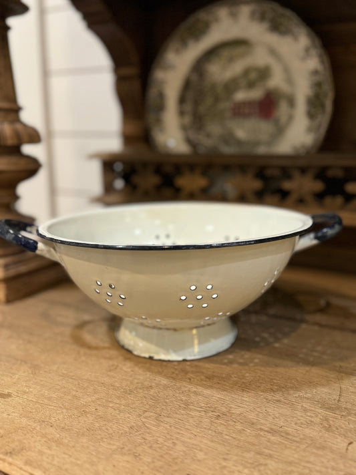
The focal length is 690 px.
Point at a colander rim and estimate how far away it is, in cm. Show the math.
Location: (175, 246)
Opposite edges: (37, 232), (311, 226)
Span in pixels = √((311 - 37)² + (232 - 226)²) = 274 px
Real span ≈ 24.7 cm
Depth = focal length · real span / span in pixels = 690 · 24.7 / 274 = 62.2 cm
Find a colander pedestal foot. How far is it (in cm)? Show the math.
Location: (176, 339)
Opposite edges: (117, 341), (235, 338)
Span in pixels = √((235 - 117)² + (341 - 338)²) = 118 px
Real span ≈ 11.6 cm
Depth = focal length · real span / span in pixels = 690 · 11.6 / 118 = 67.8 cm
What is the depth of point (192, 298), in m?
0.621
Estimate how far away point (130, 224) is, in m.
0.833
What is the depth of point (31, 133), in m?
0.829
